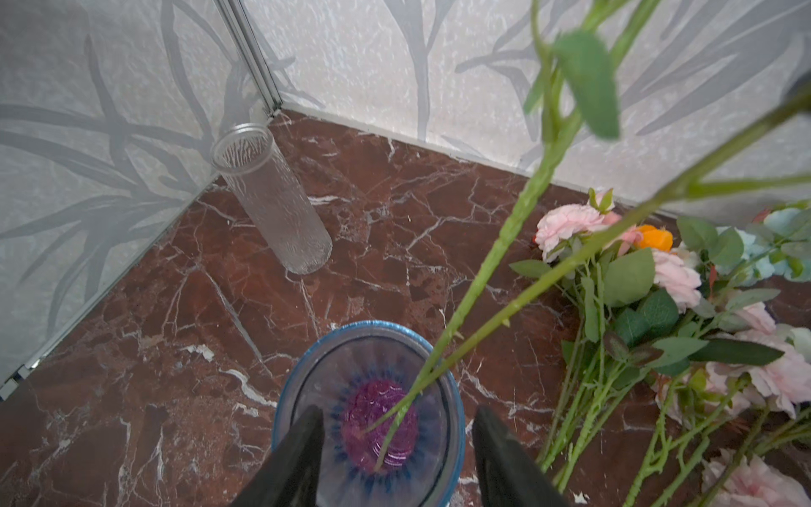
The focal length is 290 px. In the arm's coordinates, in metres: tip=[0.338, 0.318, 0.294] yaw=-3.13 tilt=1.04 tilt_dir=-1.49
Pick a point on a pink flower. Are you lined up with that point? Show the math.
Pink flower: at (677, 279)
Where the gripper would land if lowered straight down: (410, 433)
Gap right in the image: about 0.279 m
Gap up in the image: about 0.130 m
Image right, in the arm's axes = (cos(yaw), sin(yaw)) = (cos(-3.13), sin(-3.13)) = (-1.000, -0.012)
Image up, in the arm's axes = (-sin(yaw), cos(yaw)) = (0.012, -1.000)
Move = gap right * image right + gap up * image up = 0.279 * (-1.000, -0.012) + 0.130 * (0.012, -1.000) = (-0.277, -0.133) m
New position = tip + move = (0.338, 0.318) + (-0.277, -0.133) = (0.061, 0.185) m
Length of the move = sqrt((-0.277)^2 + (-0.133)^2) = 0.307 m
Lined up (within 0.02 m)? 0.307 >= 0.02, so no
